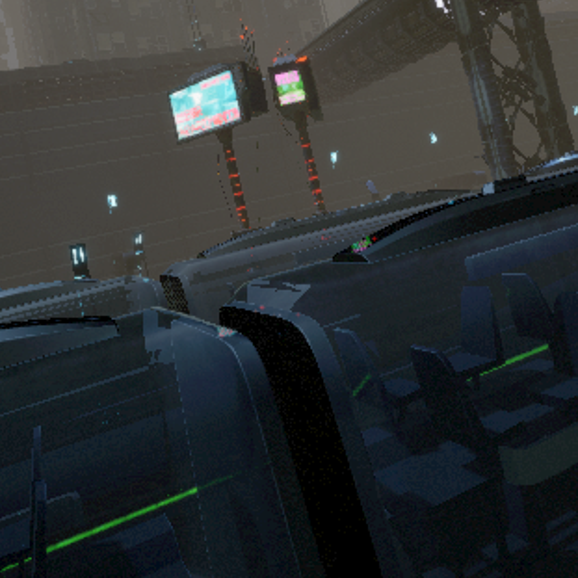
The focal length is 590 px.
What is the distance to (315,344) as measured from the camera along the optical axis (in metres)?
3.81

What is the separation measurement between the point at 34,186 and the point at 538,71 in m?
20.6

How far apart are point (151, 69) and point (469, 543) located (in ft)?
83.1

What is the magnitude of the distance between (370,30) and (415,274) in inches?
539

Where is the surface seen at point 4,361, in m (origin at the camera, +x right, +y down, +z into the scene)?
(-1.72, 0.41, 3.68)

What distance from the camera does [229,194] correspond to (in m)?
28.7

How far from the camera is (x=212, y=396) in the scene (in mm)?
4443

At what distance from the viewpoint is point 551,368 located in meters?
6.45

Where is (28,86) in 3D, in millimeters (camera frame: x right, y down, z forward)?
(-11681, -9042, 24995)

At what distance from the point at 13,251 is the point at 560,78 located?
33.7 metres

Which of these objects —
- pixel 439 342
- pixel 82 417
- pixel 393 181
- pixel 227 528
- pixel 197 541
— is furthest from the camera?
pixel 393 181

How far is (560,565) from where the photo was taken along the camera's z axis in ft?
21.8

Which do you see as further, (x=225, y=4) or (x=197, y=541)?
(x=225, y=4)

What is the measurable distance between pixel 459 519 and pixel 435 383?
10.1 ft

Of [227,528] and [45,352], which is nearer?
[45,352]

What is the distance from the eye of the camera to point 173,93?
1595cm

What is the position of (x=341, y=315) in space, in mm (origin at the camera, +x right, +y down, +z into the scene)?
(942, 401, 11309)

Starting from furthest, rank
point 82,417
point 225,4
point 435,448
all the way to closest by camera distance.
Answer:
point 225,4 → point 82,417 → point 435,448

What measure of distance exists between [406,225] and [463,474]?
1.90 metres

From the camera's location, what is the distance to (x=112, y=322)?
158 inches

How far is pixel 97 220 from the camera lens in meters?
26.2

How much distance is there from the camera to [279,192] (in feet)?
98.4

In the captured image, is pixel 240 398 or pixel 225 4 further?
pixel 225 4
